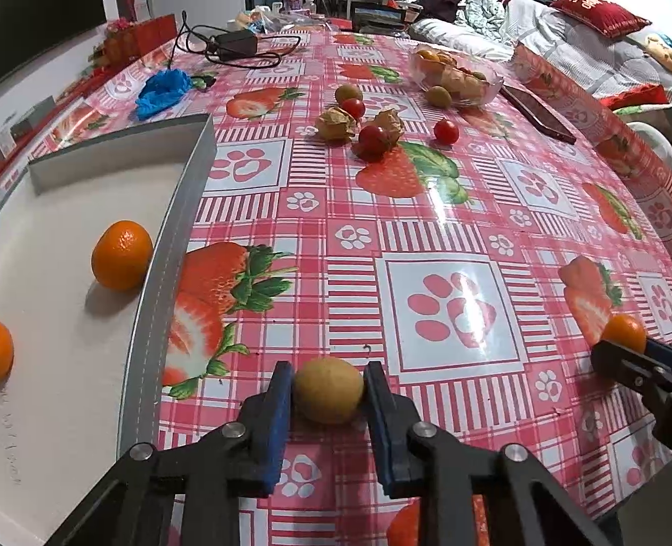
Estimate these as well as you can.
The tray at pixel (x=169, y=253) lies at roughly 133 mm from the camera.
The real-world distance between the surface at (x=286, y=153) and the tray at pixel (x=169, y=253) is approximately 126 mm.
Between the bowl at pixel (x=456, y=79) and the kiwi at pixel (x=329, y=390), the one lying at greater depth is the bowl.
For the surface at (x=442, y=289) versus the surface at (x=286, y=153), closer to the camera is the surface at (x=442, y=289).
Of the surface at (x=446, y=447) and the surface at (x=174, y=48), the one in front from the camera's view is the surface at (x=446, y=447).
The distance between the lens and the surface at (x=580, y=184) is 251 mm.
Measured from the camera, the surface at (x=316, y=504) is 93 mm away.
